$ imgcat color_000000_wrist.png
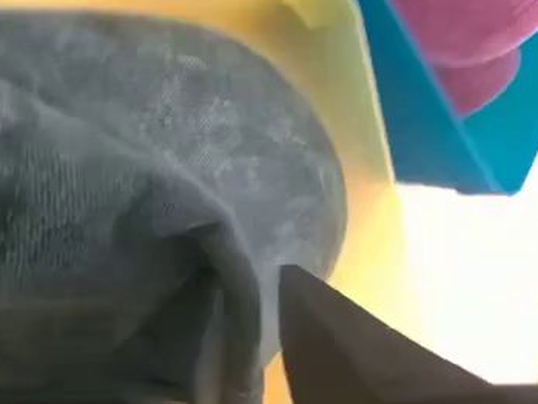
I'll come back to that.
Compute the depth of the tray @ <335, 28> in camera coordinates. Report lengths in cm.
~16.2 cm
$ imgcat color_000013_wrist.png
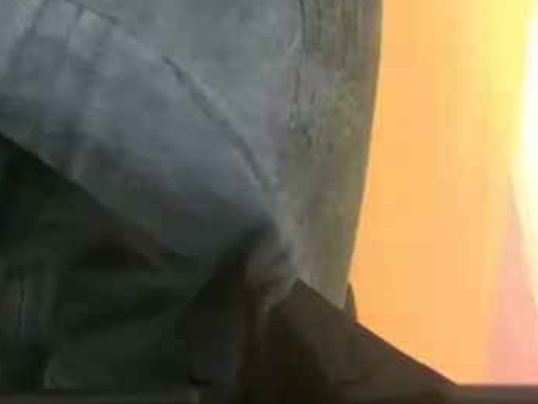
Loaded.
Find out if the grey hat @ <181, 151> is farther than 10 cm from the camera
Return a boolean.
false
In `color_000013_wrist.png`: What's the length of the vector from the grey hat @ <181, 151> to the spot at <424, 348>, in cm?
~12.1 cm
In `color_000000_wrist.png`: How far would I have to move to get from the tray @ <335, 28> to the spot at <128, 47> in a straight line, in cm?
~7.1 cm
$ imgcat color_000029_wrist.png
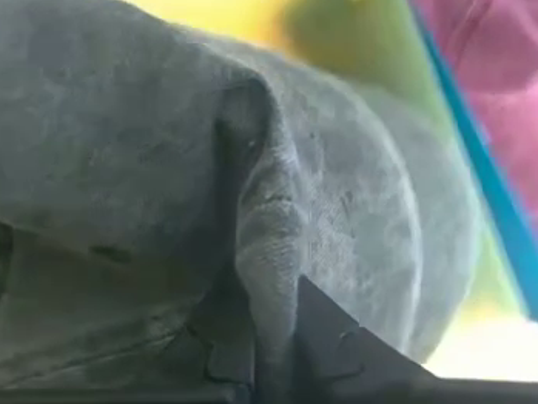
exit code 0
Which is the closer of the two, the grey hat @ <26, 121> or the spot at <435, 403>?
the spot at <435, 403>
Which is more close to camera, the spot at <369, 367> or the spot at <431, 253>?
the spot at <369, 367>
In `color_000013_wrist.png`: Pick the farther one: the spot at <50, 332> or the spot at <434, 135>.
the spot at <434, 135>
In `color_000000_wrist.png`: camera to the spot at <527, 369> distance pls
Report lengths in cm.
~38.4 cm
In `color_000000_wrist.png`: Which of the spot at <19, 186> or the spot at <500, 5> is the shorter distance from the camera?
the spot at <19, 186>
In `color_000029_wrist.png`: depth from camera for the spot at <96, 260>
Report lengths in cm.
~11.4 cm
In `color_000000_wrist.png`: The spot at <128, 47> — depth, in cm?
~12.2 cm
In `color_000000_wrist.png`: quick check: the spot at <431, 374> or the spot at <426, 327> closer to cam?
the spot at <431, 374>
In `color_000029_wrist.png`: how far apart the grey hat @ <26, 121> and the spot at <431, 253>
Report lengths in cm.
~13.6 cm
